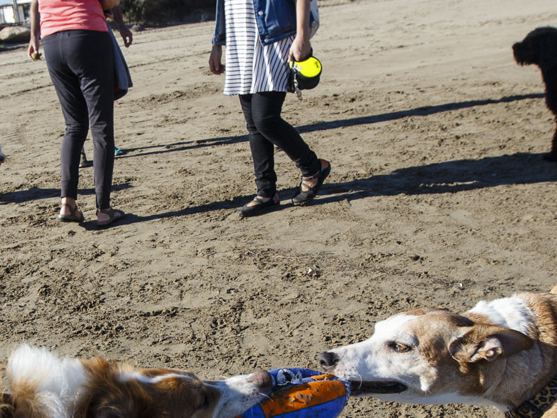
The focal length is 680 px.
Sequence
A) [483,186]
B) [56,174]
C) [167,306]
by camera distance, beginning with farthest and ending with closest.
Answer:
[56,174] → [483,186] → [167,306]

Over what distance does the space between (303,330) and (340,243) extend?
1.40m

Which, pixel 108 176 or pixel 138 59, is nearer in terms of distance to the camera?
pixel 108 176

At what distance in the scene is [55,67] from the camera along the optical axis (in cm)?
558

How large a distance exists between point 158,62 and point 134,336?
13723 millimetres

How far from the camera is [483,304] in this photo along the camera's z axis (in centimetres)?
254

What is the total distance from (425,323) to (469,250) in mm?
2983

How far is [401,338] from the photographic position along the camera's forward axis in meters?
2.31

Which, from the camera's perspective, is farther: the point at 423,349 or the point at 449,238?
the point at 449,238

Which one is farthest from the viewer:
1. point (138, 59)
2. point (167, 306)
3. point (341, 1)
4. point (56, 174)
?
point (341, 1)

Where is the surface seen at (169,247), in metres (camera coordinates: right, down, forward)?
(-0.89, 0.32, 5.47)

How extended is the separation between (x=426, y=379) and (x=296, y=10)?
4.09 m

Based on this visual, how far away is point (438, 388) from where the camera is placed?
2.31 meters

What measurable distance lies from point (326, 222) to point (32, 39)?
304 cm

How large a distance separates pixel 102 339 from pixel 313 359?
4.31 ft

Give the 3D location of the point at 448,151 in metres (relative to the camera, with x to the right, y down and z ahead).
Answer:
(1.84, -0.60, 7.68)

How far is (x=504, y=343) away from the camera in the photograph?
2.21 metres

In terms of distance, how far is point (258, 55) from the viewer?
5.73 m

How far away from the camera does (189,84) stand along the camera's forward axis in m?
13.3

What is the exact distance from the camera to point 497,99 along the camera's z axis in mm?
9995

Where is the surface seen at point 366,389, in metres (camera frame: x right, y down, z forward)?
(0.30, 0.62, 2.32)

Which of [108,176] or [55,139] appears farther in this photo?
[55,139]

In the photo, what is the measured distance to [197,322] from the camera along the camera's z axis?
424 cm
